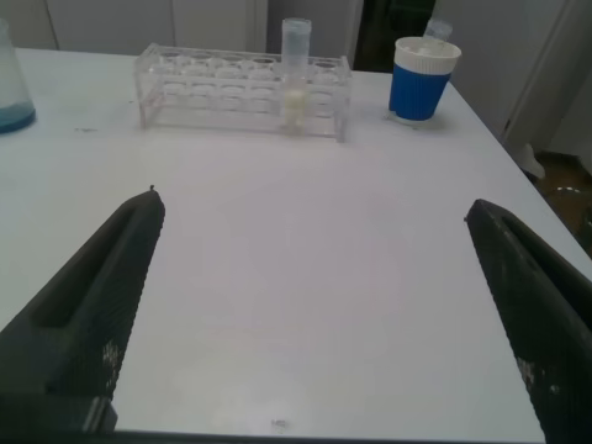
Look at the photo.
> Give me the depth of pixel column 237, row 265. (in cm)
30.8 cm
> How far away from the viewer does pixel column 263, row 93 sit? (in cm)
47.1 cm
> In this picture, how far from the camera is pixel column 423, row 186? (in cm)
41.3 cm
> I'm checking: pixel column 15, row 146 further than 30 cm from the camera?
yes
